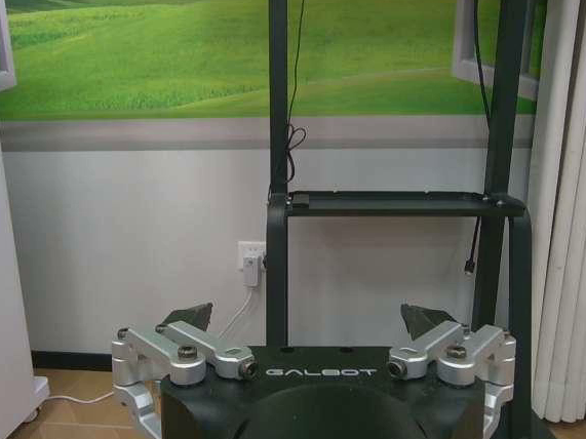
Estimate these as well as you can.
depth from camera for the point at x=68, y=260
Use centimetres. 118.6 cm
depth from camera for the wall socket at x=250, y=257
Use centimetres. 111.7 cm
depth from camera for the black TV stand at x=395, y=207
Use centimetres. 79.0 cm
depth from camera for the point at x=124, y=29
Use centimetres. 103.5 cm
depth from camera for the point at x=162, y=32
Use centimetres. 103.1 cm
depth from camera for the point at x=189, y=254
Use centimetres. 115.6 cm
